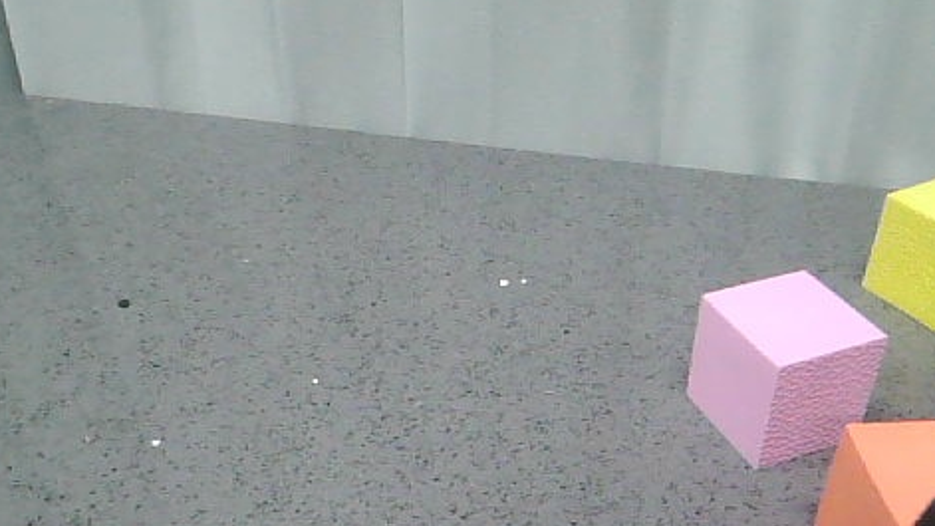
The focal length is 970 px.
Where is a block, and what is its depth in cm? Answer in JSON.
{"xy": [787, 360], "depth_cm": 41.5}
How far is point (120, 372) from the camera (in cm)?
48.0
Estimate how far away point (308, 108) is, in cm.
71.5
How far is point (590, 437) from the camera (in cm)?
46.1
